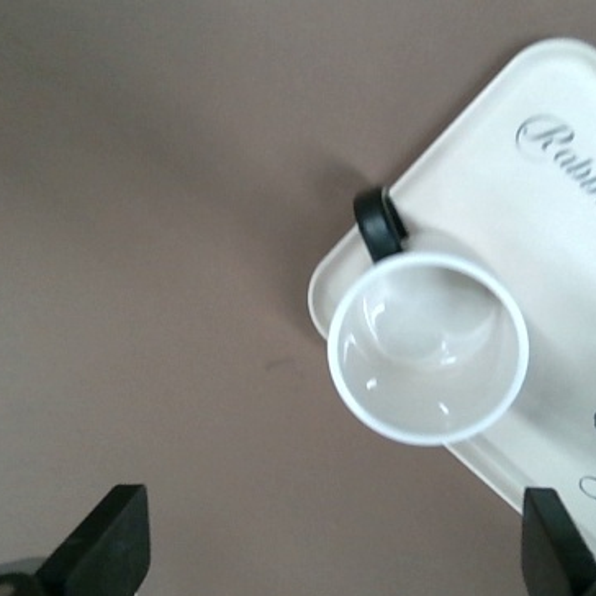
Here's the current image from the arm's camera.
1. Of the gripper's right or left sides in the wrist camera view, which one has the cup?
right
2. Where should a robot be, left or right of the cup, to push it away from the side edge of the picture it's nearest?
right
